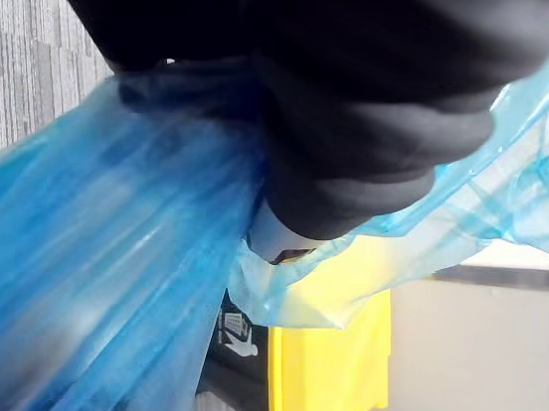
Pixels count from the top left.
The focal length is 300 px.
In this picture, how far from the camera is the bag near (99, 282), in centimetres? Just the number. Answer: 10.2
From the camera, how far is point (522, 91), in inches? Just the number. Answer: 5.5
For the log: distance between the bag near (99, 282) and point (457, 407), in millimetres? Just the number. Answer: 704
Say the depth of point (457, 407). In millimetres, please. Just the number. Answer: 563
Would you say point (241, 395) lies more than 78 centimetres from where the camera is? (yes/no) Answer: no
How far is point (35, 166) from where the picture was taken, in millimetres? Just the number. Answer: 95
